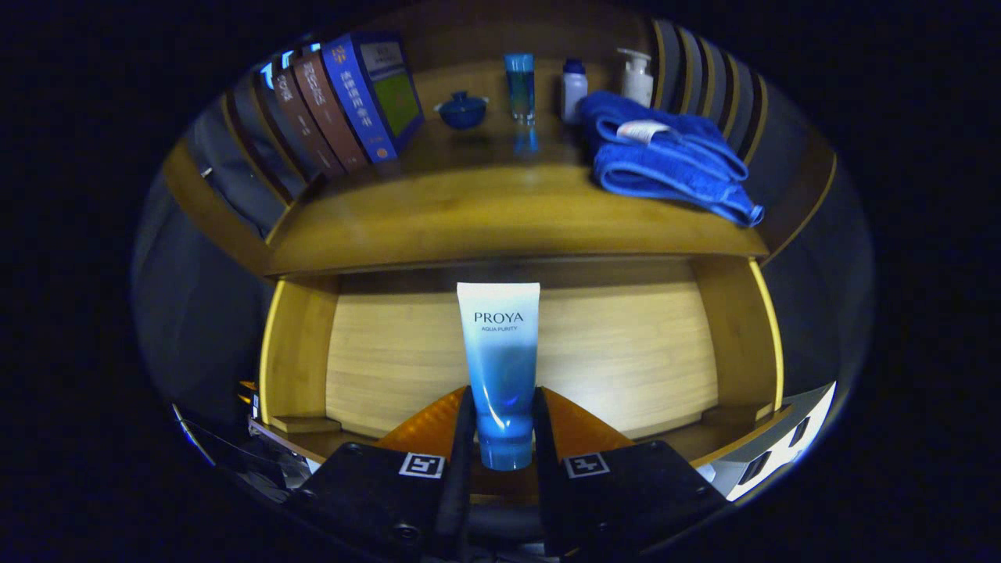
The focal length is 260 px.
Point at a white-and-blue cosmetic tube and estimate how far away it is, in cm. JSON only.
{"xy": [498, 367], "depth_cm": 12.1}
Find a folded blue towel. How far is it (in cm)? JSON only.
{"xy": [665, 152], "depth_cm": 14.5}
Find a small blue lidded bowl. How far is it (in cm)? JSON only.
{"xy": [463, 109], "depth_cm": 23.4}
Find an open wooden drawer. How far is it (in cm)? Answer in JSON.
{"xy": [298, 352], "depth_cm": 21.3}
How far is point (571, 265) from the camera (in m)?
0.300
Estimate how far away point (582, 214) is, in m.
0.188
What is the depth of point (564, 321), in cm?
27.1
